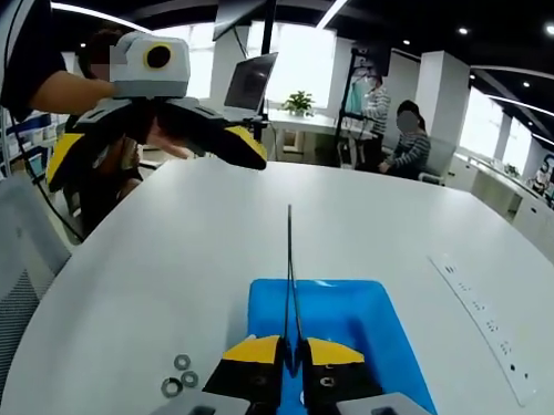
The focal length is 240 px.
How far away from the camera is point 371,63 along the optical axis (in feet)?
4.77

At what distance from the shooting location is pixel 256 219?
0.39 m

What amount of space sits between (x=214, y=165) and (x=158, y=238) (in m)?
0.36

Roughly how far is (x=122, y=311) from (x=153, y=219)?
0.639 feet

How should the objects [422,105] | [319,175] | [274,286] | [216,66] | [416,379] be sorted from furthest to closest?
[216,66], [422,105], [319,175], [274,286], [416,379]

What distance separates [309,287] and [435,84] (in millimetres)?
4325

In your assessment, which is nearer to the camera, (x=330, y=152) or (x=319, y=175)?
(x=319, y=175)

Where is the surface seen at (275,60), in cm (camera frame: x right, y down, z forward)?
(-1.5, -50.5, 68.6)

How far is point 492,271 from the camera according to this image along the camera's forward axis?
0.957 ft

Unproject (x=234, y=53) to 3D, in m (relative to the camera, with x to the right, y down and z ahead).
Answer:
(-0.832, -2.861, 3.601)

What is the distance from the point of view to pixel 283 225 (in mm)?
380

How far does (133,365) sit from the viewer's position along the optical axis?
14.2 cm

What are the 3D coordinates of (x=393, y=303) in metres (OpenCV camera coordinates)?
(0.139, 0.113, 0.236)

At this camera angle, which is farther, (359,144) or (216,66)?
(216,66)

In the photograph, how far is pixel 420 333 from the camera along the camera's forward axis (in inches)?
7.59

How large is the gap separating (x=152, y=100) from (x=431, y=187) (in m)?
0.85

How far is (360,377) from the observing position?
0.06 m

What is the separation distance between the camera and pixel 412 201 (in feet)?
1.78

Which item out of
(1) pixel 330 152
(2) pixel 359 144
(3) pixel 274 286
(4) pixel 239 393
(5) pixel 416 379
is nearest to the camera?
(4) pixel 239 393

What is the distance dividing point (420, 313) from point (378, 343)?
0.10 metres

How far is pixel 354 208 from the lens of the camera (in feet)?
1.52

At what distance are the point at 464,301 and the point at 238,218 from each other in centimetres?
37.8

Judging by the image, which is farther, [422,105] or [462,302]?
[422,105]
